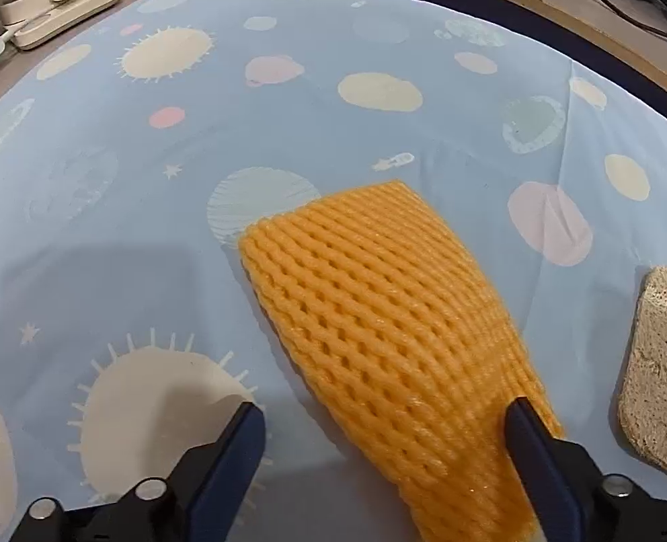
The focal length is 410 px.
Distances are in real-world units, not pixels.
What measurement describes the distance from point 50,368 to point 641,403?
0.742 feet

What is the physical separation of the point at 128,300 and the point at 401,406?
0.10 m

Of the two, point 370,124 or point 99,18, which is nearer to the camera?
point 370,124

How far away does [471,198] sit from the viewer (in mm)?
177

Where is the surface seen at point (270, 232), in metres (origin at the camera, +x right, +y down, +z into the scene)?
(-0.021, -0.013, 0.139)

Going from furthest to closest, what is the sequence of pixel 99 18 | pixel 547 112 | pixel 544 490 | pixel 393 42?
1. pixel 99 18
2. pixel 393 42
3. pixel 547 112
4. pixel 544 490

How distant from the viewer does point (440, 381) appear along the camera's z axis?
107 millimetres

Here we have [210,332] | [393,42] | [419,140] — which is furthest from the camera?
[393,42]

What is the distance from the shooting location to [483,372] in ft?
0.37

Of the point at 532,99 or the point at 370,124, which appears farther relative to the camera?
the point at 532,99

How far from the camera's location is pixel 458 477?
0.329 ft

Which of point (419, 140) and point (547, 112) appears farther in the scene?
point (547, 112)

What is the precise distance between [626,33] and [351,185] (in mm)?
382

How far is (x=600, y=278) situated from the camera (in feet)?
0.52

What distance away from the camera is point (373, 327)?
115mm

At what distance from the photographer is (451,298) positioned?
121 mm

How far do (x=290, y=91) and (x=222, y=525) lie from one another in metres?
0.20

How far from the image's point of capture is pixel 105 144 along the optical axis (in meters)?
0.18

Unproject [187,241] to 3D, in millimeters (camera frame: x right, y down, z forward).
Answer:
(-57, -12, 155)

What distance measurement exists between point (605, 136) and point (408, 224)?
0.596ft

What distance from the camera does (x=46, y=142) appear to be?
0.18 meters

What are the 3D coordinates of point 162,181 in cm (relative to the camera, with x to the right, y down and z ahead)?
(-7.7, -4.0, 17.1)

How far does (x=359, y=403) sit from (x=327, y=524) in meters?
0.04
